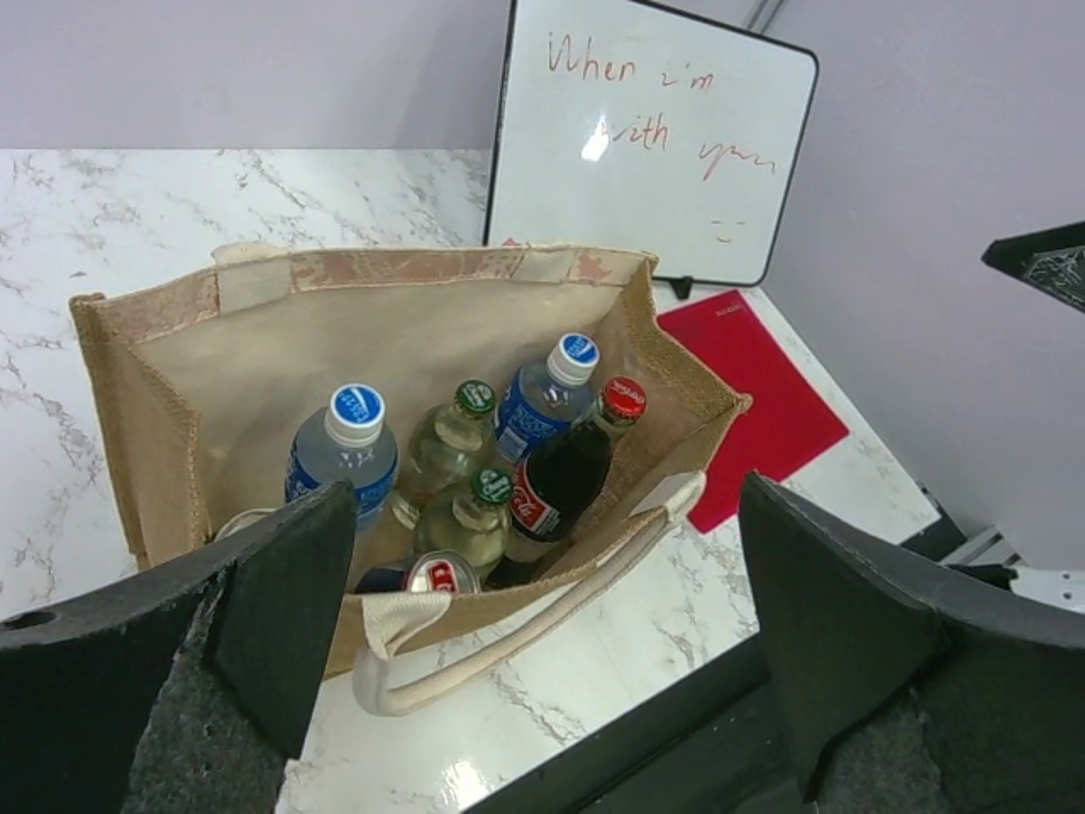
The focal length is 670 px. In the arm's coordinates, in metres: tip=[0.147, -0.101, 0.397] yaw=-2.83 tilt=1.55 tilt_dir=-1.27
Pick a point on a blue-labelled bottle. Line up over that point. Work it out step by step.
Blue-labelled bottle: pixel (344, 441)
Where the gripper would land: (343, 783)
Offset right in the picture ~ -0.046 m
Offset up in the picture ~ 0.135 m
Picture right, in the arm's axes = (cos(yaw), sin(yaw)) = (cos(-2.83), sin(-2.83)) = (-0.952, -0.307)
Picture up, in the arm's axes = (-sin(yaw), cos(yaw)) = (0.307, -0.952)
Move = offset right * picture right + offset up * picture up = -0.046 * (-0.952, -0.307) + 0.135 * (0.307, -0.952) = (0.085, -0.114) m
New position = tip + move = (0.147, -0.101) + (0.085, -0.114) = (0.232, -0.215) m
Length of the move = sqrt(0.085**2 + (-0.114)**2) = 0.142 m
Lined up before moving (within 0.02 m)? 0.142 >= 0.02, so no
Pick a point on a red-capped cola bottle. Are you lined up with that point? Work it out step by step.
Red-capped cola bottle: pixel (560, 479)
Where the gripper would land: (343, 783)
Offset right in the picture ~ 0.090 m
Offset up in the picture ~ 0.156 m
Picture right, in the arm's axes = (cos(yaw), sin(yaw)) = (cos(-2.83), sin(-2.83)) = (-0.952, -0.307)
Picture up, in the arm's axes = (-sin(yaw), cos(yaw)) = (0.307, -0.952)
Move = offset right * picture right + offset up * picture up = 0.090 * (-0.952, -0.307) + 0.156 * (0.307, -0.952) = (-0.038, -0.176) m
New position = tip + move = (0.147, -0.101) + (-0.038, -0.176) = (0.109, -0.277) m
Length of the move = sqrt((-0.038)**2 + (-0.176)**2) = 0.180 m
Lined up (within 0.02 m)? 0.180 >= 0.02, so no
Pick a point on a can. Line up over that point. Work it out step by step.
Can: pixel (446, 572)
Where the gripper would land: (343, 783)
Offset right in the picture ~ 0.029 m
Offset up in the picture ~ 0.097 m
Picture right, in the arm's axes = (cos(yaw), sin(yaw)) = (cos(-2.83), sin(-2.83)) = (-0.952, -0.307)
Picture up, in the arm's axes = (-sin(yaw), cos(yaw)) = (0.307, -0.952)
Move = offset right * picture right + offset up * picture up = 0.029 * (-0.952, -0.307) + 0.097 * (0.307, -0.952) = (0.002, -0.101) m
New position = tip + move = (0.147, -0.101) + (0.002, -0.101) = (0.149, -0.202) m
Length of the move = sqrt(0.002**2 + (-0.101)**2) = 0.101 m
Lined up before moving (within 0.02 m)? 0.101 >= 0.02, so no
